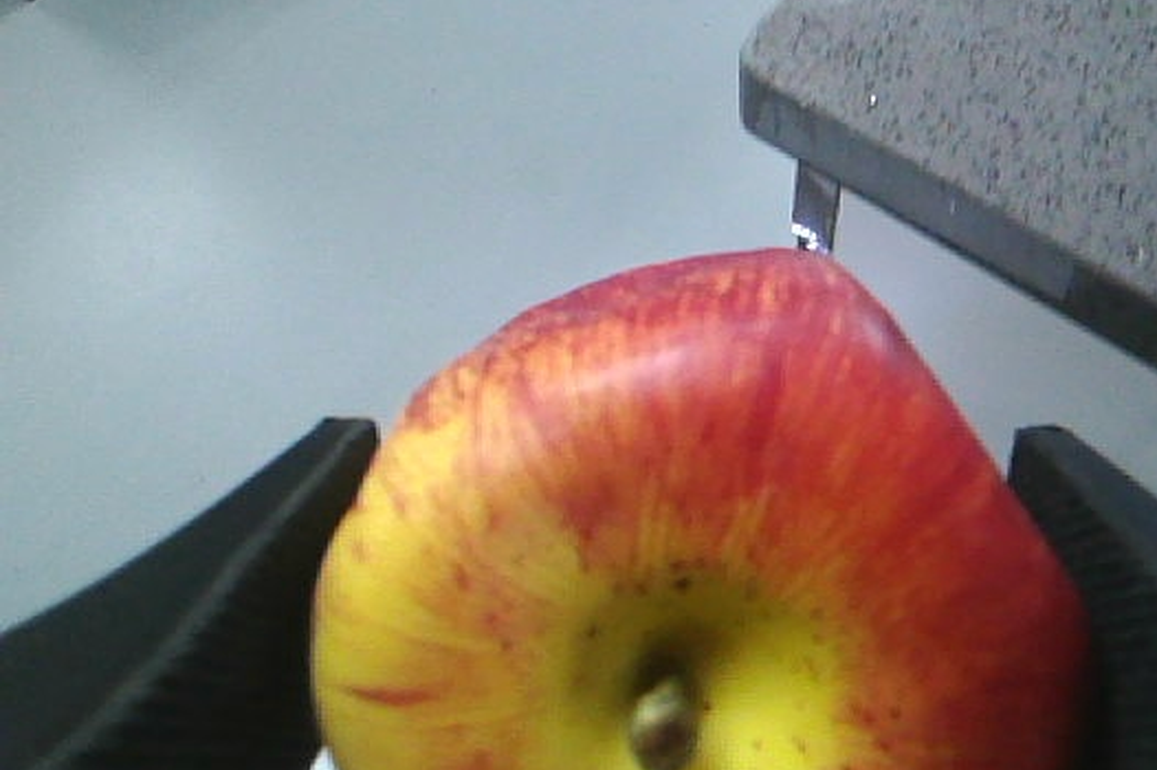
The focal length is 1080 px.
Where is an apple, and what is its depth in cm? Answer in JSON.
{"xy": [704, 551], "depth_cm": 8.8}
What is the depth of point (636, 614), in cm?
8.8
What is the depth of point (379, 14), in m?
1.434
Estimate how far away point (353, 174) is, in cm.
132.9
